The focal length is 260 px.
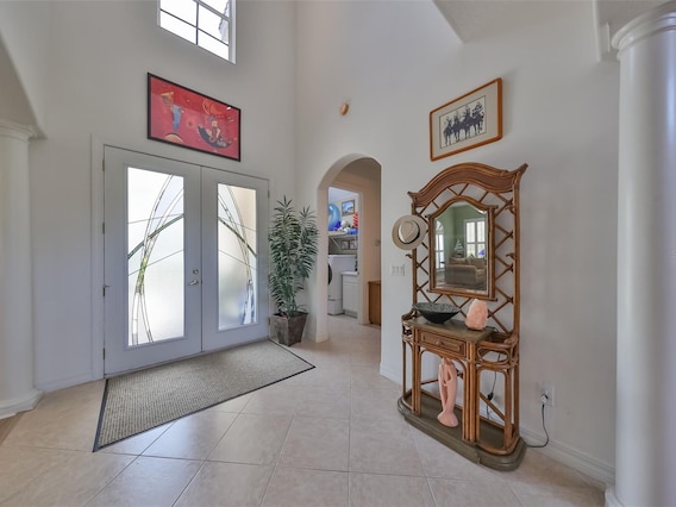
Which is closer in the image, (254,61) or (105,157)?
(105,157)

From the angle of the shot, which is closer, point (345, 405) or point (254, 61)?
point (345, 405)

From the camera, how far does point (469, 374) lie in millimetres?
1606

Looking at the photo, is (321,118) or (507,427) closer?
(507,427)

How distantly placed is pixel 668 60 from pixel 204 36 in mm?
4310

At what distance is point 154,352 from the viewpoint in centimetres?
280

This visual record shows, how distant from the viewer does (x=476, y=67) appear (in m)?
2.01

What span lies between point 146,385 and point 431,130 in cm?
344

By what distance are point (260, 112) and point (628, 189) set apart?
3.81 meters

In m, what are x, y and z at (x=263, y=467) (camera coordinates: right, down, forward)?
(-0.43, 1.24, 1.52)

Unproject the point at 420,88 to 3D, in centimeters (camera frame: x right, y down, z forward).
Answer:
(74, -148, 238)

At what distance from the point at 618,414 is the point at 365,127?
2.89m

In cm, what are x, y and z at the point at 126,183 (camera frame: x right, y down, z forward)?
(-217, -71, 265)

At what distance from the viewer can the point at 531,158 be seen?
1728 millimetres

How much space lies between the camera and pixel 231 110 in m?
3.38

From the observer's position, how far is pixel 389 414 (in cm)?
203

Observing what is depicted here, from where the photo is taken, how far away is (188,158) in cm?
304

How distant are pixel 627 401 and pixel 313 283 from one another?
297cm

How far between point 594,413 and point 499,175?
148 centimetres

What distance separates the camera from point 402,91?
2527 mm

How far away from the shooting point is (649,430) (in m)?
1.18

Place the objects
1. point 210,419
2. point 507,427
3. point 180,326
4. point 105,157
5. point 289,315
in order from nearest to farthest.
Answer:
point 507,427
point 210,419
point 105,157
point 180,326
point 289,315

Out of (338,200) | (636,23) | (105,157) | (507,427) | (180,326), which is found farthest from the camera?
(338,200)
